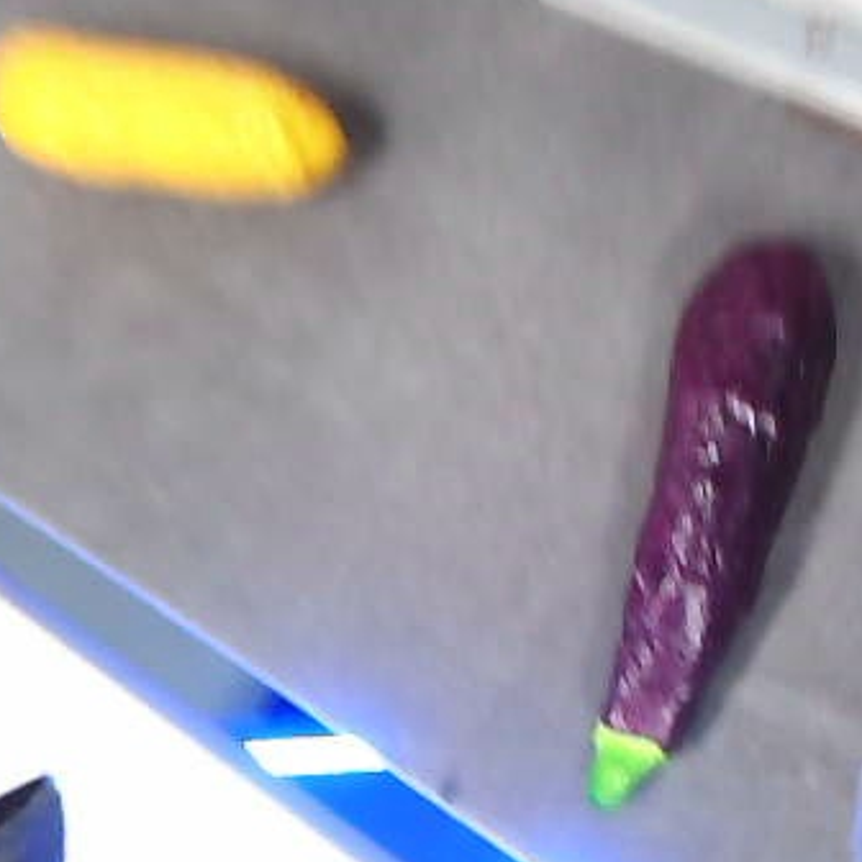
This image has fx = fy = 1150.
the corn target offset from fingertips - Left by 9.7 cm; up by 7.6 cm; forward by 27.8 cm
fingertip-to-eggplant distance - 19.4 cm
